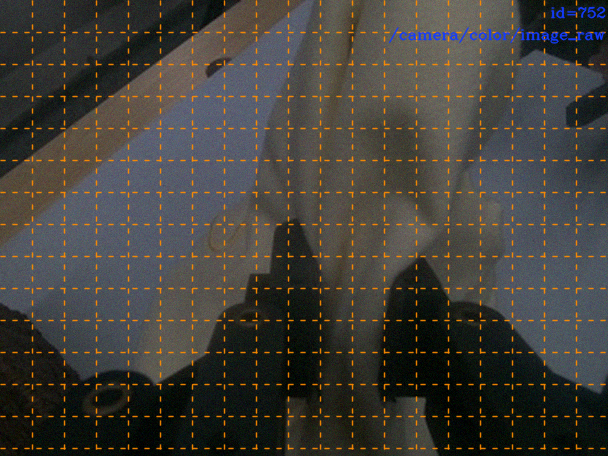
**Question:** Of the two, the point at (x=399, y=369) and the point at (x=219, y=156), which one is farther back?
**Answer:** point at (x=219, y=156)

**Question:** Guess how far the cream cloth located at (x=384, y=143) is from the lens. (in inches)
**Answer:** 3.0

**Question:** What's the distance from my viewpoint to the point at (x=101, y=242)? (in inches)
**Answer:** 15.4

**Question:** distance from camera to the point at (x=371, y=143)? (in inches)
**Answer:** 3.0

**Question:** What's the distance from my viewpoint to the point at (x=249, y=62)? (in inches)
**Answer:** 20.5

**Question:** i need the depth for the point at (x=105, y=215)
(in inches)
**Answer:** 16.0

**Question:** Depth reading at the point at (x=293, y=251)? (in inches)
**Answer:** 3.6

